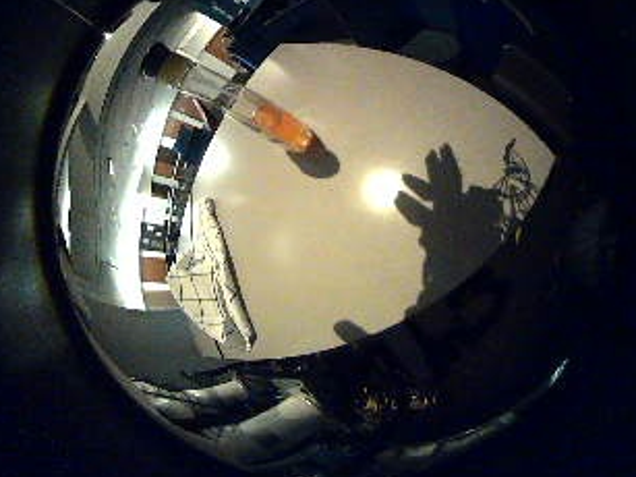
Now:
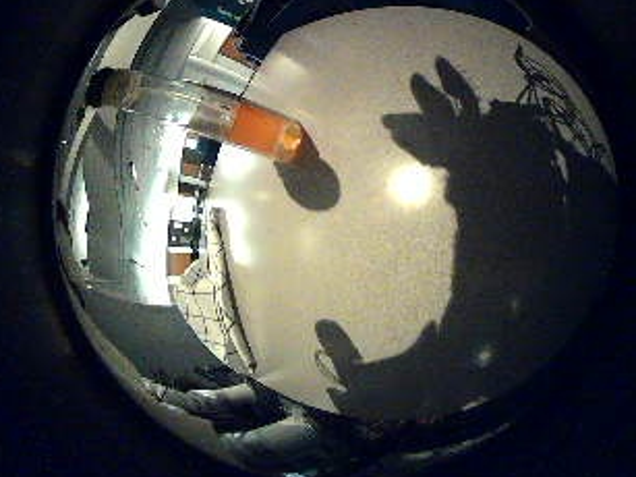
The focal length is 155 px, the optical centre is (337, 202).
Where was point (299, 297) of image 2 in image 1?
[308, 236]
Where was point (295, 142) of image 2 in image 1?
[305, 141]
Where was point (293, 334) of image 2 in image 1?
[301, 271]
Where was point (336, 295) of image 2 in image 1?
[335, 224]
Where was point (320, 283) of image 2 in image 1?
[324, 220]
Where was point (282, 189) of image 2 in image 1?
[294, 171]
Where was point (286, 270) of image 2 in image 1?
[298, 221]
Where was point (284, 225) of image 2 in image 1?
[297, 192]
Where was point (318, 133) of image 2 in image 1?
[321, 136]
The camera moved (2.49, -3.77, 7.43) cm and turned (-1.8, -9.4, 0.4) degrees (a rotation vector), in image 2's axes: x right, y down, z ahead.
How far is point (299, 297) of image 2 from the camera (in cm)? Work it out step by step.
In image 1: (308, 236)
Lens distortion: too large to triangulate
Estimated depth ≈ 10.3 cm
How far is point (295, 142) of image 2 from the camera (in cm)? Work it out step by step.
In image 1: (305, 141)
Lens distortion: small
Corrected for the turn = (305, 141) rotated by (1.8, 9.4, -0.4) degrees = (330, 137)
Shift in x = 330 − 295 = 35 px
Pixels from centre = 330 − 337 = -7 px
Depth = (focal length × move right − pixels from centre × move ahead) / shift = (155 × 2.49 − (-7) × 7.43) / 35 = (385.95 − (-52.01)) / 35 = 437.96 / 35 = 12.5 cm
